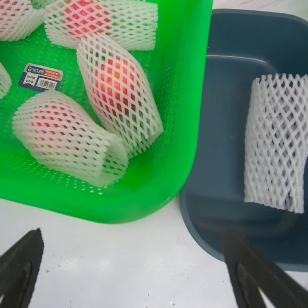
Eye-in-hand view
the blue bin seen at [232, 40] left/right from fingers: 5.0 inches right
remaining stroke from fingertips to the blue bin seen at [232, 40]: 8.1 inches
